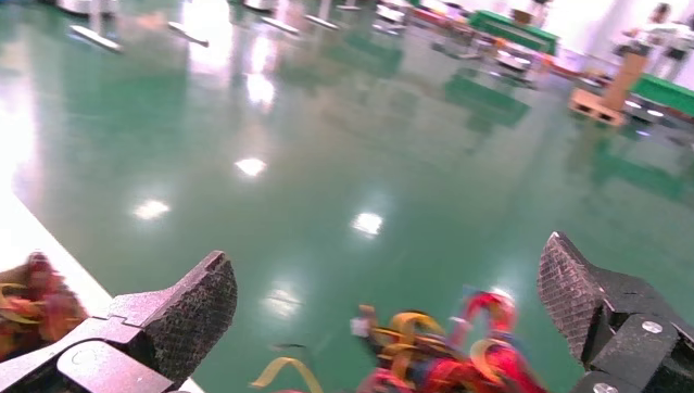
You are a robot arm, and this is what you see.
Operator: Which of these is closer to the viewer: the surface at (330, 122) or the surface at (495, 1)? Use a full sentence.
Robot: Out of the surface at (330, 122) and the surface at (495, 1), closest to the camera is the surface at (330, 122).
Operator: The surface at (330, 122) and the surface at (17, 228): distance? Use metres. Use a full sentence.
Robot: The direct distance between the surface at (330, 122) and the surface at (17, 228) works out to 2.34 metres.
Operator: In this image, which is closer: the surface at (223, 63) or the surface at (259, 282)? Use a full sentence.
Robot: Between the surface at (259, 282) and the surface at (223, 63), the nearer to the camera turns out to be the surface at (259, 282).
Operator: Is the surface at (513, 258) nearer than 4 metres to the camera or not? (yes/no)
Robot: yes
